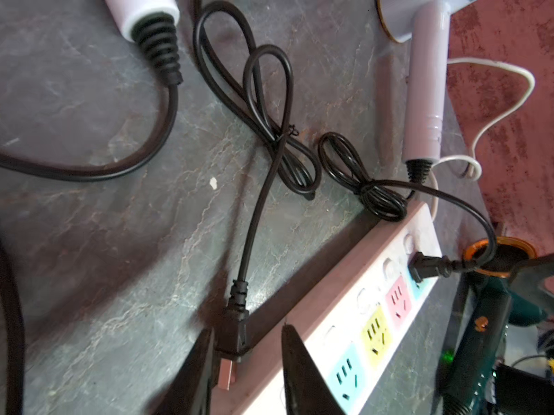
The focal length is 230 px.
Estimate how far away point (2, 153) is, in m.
0.102
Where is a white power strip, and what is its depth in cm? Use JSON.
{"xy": [353, 317], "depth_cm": 17.2}
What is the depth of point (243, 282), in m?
0.146
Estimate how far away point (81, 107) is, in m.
0.119
